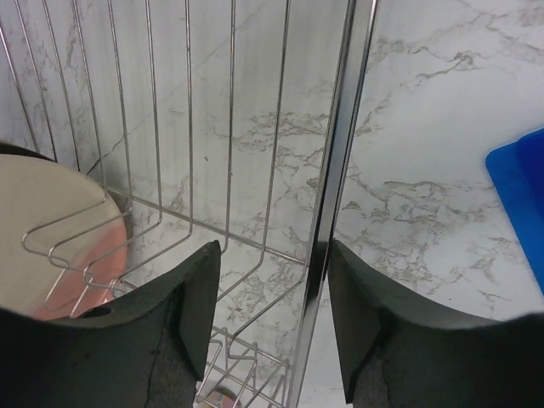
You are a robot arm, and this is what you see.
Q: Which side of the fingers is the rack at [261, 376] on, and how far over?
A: Left by 0.6 in
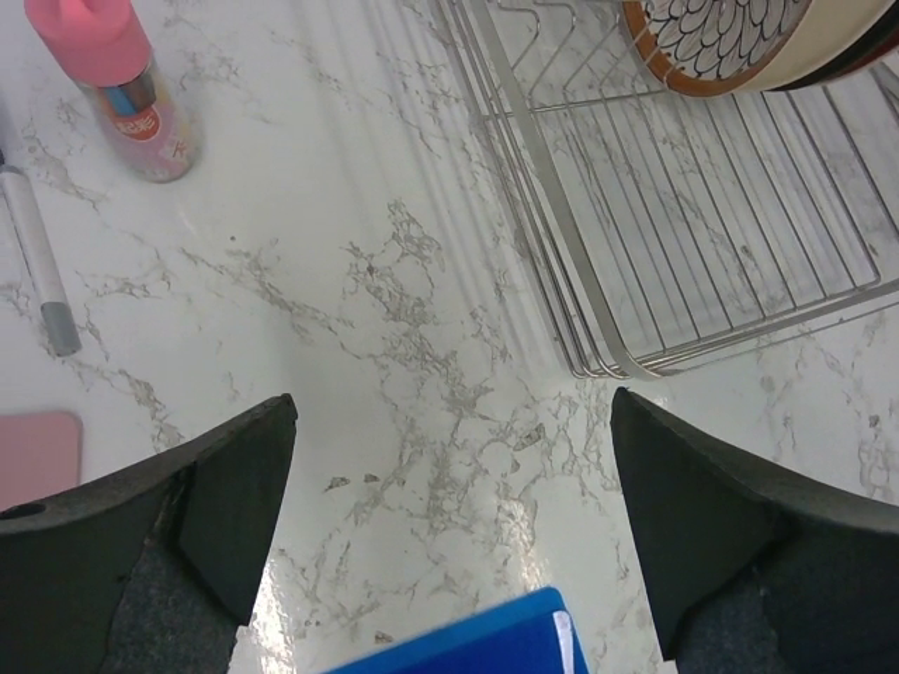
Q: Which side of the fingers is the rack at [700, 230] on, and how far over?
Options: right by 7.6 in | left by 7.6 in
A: right by 7.6 in
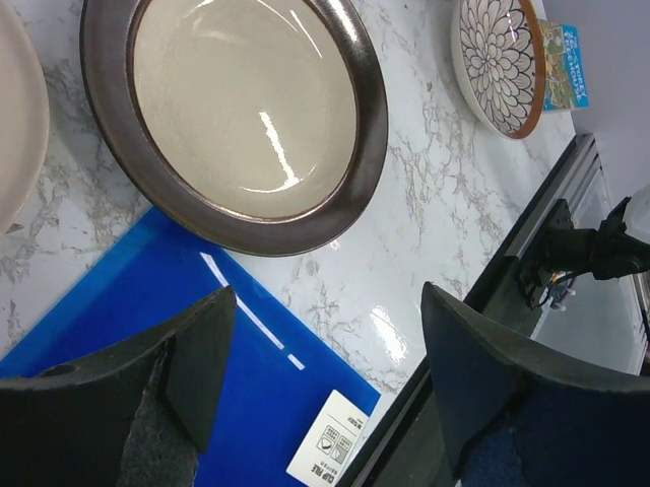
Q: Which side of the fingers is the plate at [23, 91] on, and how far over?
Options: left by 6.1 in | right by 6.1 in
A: left by 6.1 in
